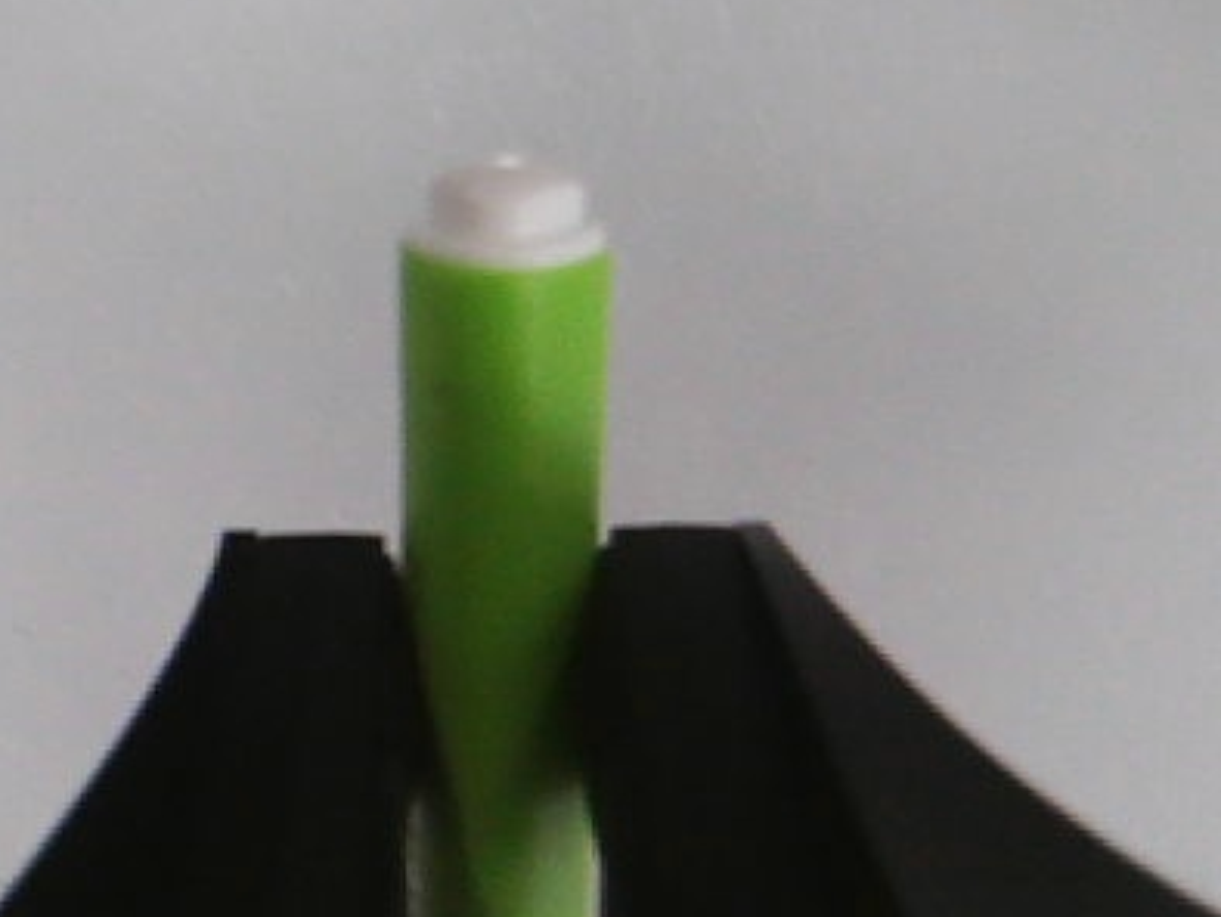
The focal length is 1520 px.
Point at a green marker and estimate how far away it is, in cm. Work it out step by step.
Location: (506, 264)
Opposite edges: (410, 587), (584, 587)
Size in the image = 584 - 410 = 174 px
Physical size ≈ 1.2 cm
Depth = focal length × physical size / size in the image = 1520 × 1.2 / 174 = 10.5 cm
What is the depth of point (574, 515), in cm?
10.8
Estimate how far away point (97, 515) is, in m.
0.235
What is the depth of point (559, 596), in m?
0.109
